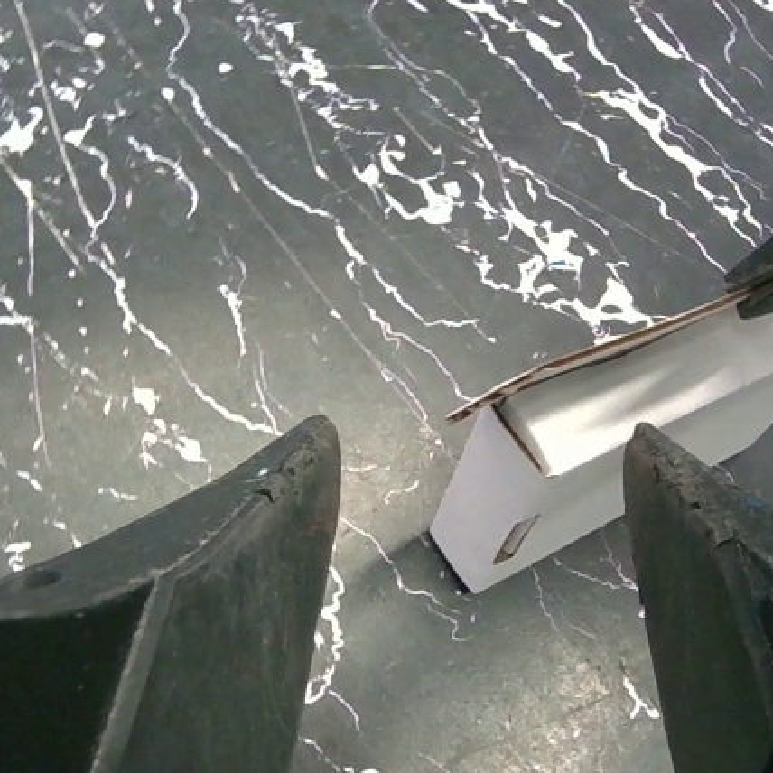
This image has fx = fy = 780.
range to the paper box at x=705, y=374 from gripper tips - 9.0 cm
